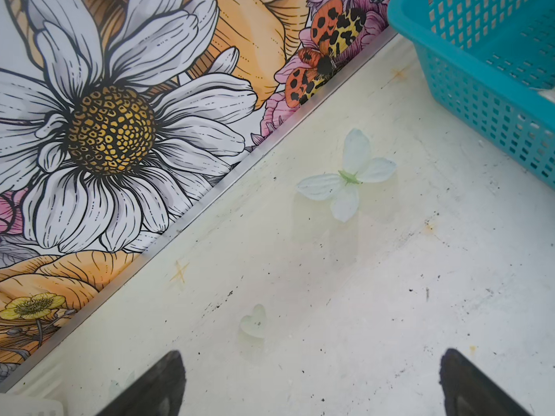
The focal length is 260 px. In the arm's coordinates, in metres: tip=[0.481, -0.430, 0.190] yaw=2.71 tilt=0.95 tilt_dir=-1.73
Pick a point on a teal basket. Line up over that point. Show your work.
Teal basket: at (497, 45)
Spot straight below the gripper: (376, 356)
Offset right in the image ≈ 0.172 m
Offset up in the image ≈ 0.296 m
Image right, in the arm's axes = (cos(yaw), sin(yaw)) = (cos(2.71), sin(2.71)) = (-0.908, 0.418)
Image up, in the arm's axes = (-sin(yaw), cos(yaw)) = (-0.418, -0.908)
Move = offset right * image right + offset up * image up = 0.172 * (-0.908, 0.418) + 0.296 * (-0.418, -0.908) = (-0.280, -0.197) m
Target = tip + move = (0.481, -0.430) + (-0.280, -0.197) = (0.201, -0.627) m
Length of the move = sqrt((-0.280)^2 + (-0.197)^2) = 0.342 m
Lined up already (within 0.02 m)? 0.342 >= 0.02, so no
